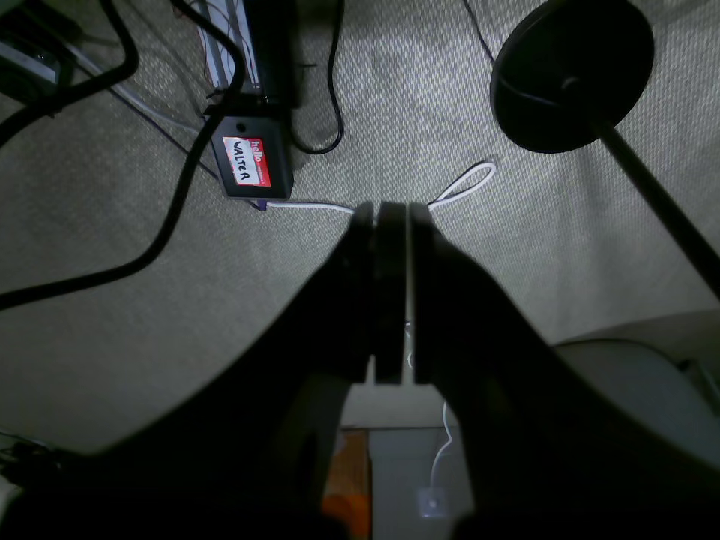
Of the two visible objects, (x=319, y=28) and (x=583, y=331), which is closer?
(x=319, y=28)

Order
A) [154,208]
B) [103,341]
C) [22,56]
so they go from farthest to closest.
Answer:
[103,341], [154,208], [22,56]

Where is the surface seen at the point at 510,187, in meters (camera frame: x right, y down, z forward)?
(0.270, -0.147, 0.713)

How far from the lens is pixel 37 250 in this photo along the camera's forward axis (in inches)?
32.99

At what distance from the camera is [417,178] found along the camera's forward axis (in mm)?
704

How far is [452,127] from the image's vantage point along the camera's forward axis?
0.633 m

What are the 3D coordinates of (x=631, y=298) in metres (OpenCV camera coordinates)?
(0.661, 0.070, 0.939)

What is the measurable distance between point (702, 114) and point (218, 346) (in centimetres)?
111.0

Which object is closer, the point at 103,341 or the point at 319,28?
the point at 319,28

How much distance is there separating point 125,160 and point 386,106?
1.381ft

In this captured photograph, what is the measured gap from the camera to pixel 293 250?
83.3 centimetres

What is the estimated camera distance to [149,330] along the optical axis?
103.2cm

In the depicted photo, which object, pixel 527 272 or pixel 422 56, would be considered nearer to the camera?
pixel 422 56

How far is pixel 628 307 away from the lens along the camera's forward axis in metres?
0.964

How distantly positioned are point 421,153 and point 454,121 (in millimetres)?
73

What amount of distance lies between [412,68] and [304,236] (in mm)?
367

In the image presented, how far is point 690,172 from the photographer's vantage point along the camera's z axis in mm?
678

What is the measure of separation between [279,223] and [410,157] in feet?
0.898

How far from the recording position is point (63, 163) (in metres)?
0.695

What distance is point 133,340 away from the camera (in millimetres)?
1058

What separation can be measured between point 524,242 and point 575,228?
101 mm

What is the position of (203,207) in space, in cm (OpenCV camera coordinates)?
(-27.4, -11.1, 75.7)

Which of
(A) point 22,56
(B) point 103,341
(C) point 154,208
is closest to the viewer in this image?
(A) point 22,56
